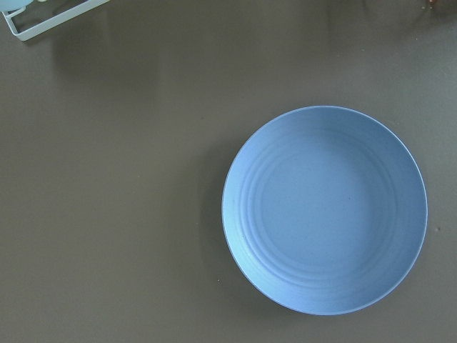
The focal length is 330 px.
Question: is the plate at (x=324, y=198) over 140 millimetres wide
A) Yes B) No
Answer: A)

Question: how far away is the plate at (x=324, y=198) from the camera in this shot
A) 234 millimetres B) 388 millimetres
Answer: B)

